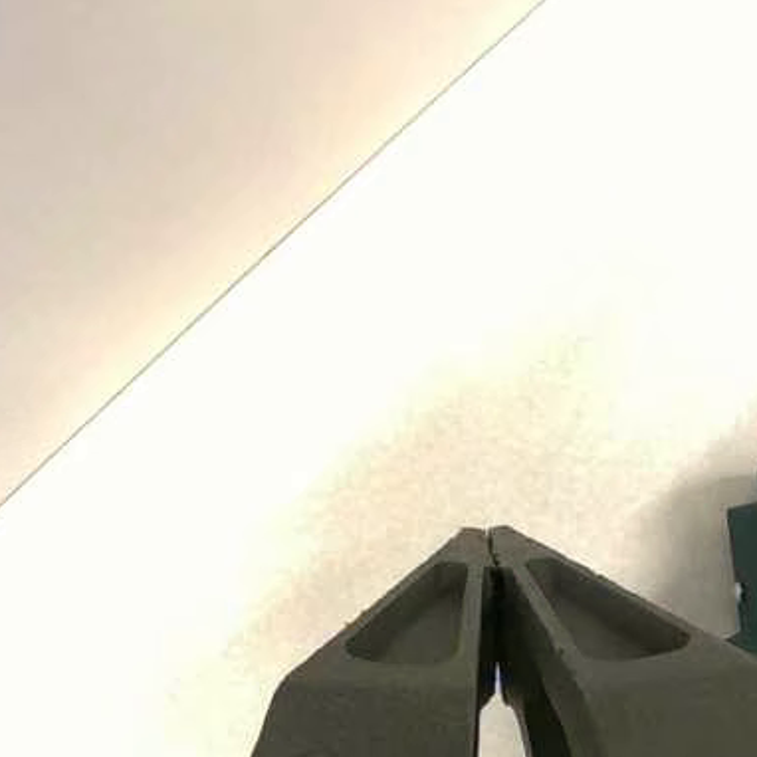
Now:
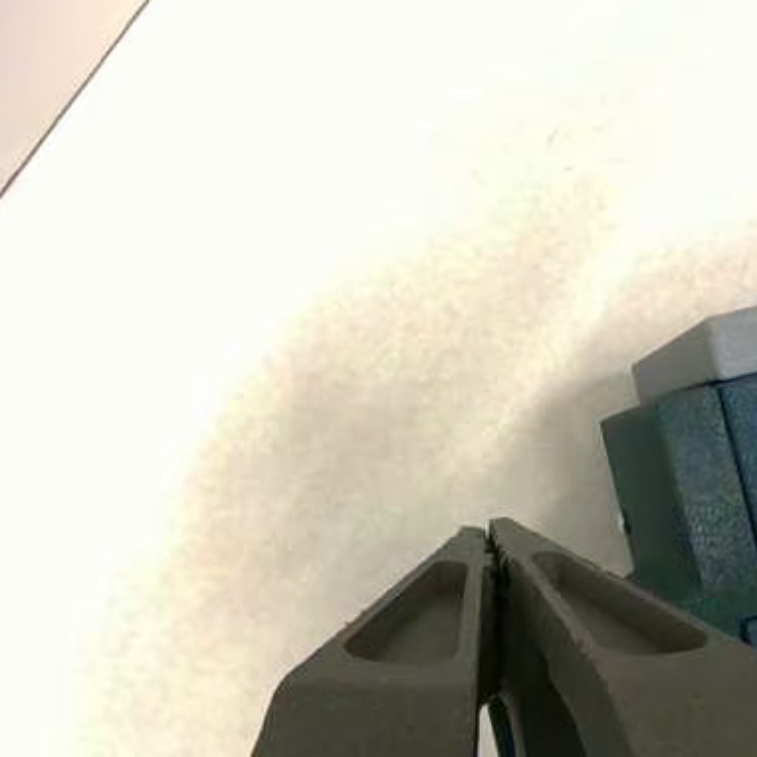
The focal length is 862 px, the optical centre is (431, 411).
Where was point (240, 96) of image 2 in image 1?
[467, 212]
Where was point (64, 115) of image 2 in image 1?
[325, 205]
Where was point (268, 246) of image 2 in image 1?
[473, 331]
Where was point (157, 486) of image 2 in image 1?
[354, 507]
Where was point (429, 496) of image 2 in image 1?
[575, 549]
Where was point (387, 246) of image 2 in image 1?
[568, 346]
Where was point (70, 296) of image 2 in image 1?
[308, 345]
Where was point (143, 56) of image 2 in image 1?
[395, 170]
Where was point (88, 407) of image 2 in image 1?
[308, 434]
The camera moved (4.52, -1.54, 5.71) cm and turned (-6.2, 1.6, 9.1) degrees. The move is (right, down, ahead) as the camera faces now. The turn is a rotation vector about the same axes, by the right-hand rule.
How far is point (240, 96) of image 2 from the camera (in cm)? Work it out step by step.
Same point in image 1: (467, 212)
Lens distortion: small
With the camera's turn undone = (467, 212) rotated by (6.2, -1.6, -9.1) degrees = (403, 110)
Shift in x = 403 − 240 = 163 px
Pixels from centre = 403 − 431 = -28 px
Depth = (focal length × move right − pixels from centre × move ahead) / shift = (862 × 4.52 − (-28) × 5.71) / 163 = (3896.24 − (-159.88)) / 163 = 4056.12 / 163 = 24.9 cm
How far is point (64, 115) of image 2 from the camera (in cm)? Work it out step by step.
Same point in image 1: (325, 205)
Lens distortion: small
With the camera's turn undone = (325, 205) rotated by (6.2, -1.6, -9.1) degrees = (257, 125)
Shift in x = 257 − 64 = 193 px
Pixels from centre = 257 − 431 = -174 px
Depth = (focal length × move right − pixels from centre × move ahead) / shift = (862 × 4.52 − (-174) × 5.71) / 193 = (3896.24 − (-993.54)) / 193 = 4889.78 / 193 = 25.3 cm
